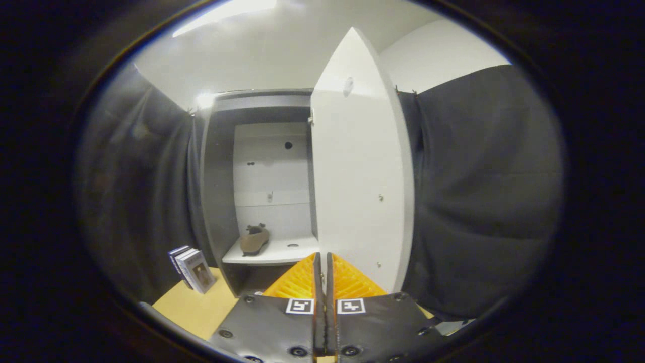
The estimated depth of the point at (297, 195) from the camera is 0.76 metres.
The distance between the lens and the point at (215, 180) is 0.47 metres.
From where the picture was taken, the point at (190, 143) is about 0.84 metres away.
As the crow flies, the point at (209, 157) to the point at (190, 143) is 0.77 metres.
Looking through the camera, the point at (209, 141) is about 0.41 metres away.
